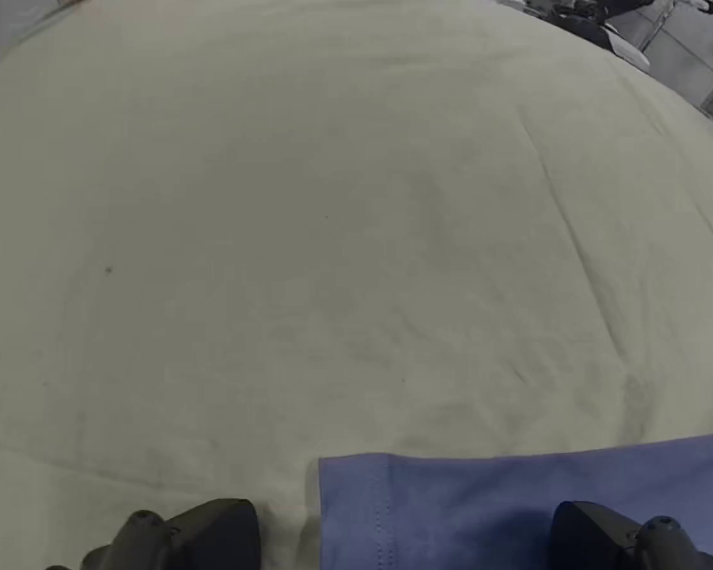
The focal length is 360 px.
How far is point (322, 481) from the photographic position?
0.093 metres

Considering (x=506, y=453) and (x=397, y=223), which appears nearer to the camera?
(x=506, y=453)

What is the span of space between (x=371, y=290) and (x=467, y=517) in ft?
0.272

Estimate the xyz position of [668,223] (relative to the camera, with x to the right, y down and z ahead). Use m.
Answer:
(0.225, -0.057, 0.198)

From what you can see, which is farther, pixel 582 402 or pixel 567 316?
pixel 567 316

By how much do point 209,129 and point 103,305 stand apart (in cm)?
10.7

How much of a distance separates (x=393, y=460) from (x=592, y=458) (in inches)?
2.95

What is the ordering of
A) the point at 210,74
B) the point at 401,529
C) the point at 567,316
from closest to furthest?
the point at 401,529, the point at 567,316, the point at 210,74

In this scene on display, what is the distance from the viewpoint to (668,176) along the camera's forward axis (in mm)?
246

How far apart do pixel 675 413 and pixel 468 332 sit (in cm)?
11.3

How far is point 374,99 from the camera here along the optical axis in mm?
207

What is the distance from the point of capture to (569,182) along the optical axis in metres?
0.192

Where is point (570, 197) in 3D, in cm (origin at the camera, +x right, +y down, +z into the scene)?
(12.1, -5.5, 18.3)

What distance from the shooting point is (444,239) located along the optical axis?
0.488ft

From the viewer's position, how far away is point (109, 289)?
0.120 m

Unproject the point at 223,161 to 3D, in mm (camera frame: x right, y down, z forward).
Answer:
(-63, -60, 162)

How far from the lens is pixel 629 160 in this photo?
237 mm

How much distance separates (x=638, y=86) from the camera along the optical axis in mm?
432

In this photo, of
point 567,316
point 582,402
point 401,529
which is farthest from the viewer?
point 567,316

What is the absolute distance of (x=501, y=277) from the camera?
0.141m

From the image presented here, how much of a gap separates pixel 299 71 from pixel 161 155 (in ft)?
0.366

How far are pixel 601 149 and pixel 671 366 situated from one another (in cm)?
18.6
